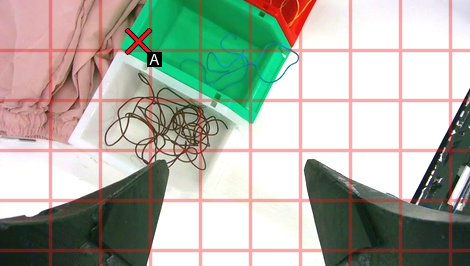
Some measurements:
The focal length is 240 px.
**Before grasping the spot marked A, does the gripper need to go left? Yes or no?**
yes

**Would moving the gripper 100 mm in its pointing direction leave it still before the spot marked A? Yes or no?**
yes

